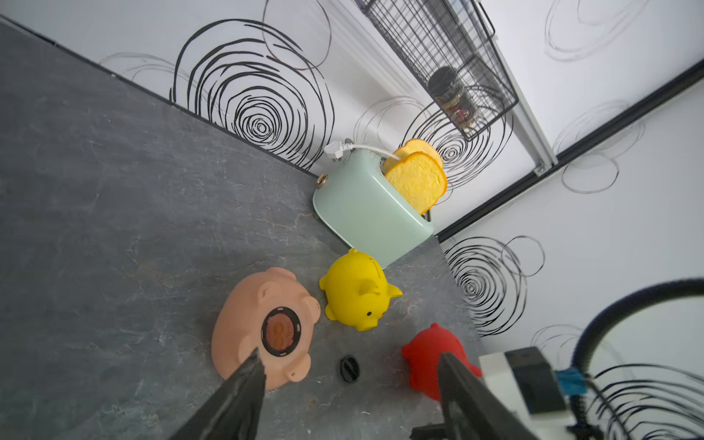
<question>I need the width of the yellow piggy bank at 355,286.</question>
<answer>Around 109 mm</answer>
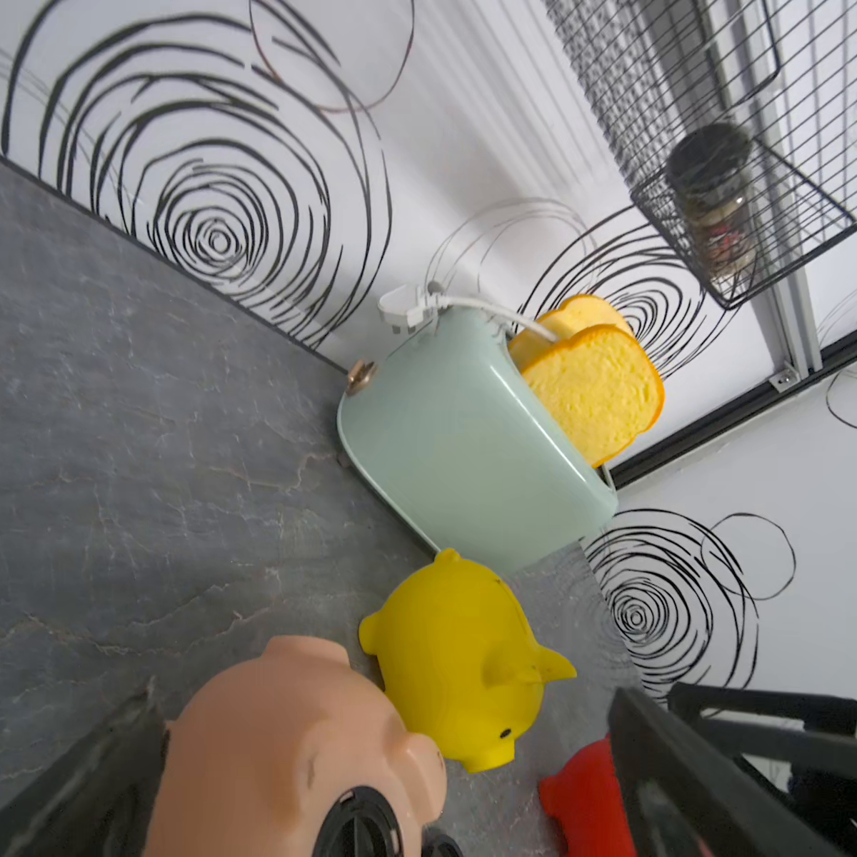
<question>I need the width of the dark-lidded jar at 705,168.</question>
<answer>Around 39 mm</answer>
